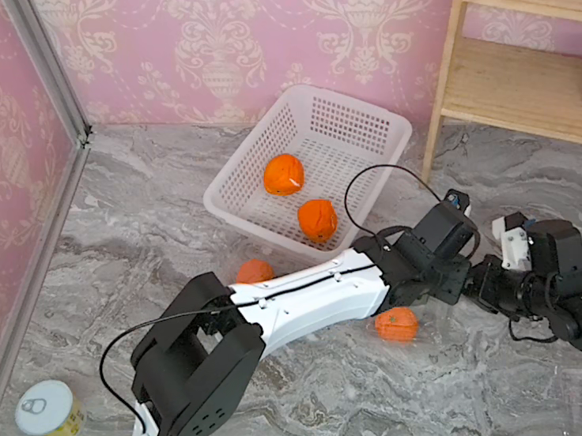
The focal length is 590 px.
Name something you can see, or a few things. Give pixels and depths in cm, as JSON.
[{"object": "wooden shelf", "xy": [533, 90], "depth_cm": 99.4}, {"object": "white plastic basket", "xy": [345, 145], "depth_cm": 118.6}]
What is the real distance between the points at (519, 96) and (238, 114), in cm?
57.6
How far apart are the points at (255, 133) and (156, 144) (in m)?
0.25
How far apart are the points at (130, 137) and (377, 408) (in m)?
0.74
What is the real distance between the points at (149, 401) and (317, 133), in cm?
72.3
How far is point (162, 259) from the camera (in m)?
1.03
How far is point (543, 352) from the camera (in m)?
0.93
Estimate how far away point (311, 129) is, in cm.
119.2
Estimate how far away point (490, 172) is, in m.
1.15
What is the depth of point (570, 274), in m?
0.71
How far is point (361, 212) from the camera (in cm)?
96.2
